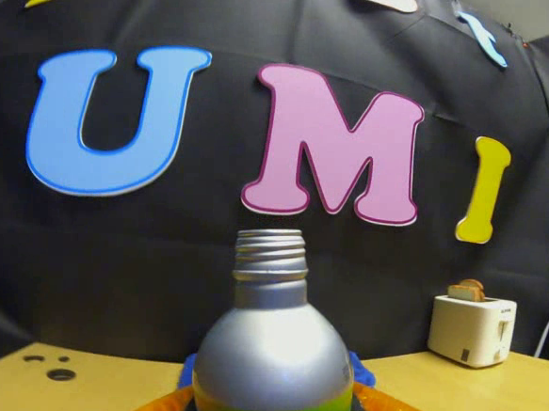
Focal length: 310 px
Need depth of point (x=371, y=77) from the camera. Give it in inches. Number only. 21.8
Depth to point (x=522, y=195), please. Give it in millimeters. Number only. 662
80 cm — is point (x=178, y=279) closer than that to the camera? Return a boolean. true
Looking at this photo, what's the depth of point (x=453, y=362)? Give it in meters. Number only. 0.512
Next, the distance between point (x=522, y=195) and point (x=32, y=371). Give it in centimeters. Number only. 125.6
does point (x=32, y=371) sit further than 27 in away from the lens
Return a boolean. false
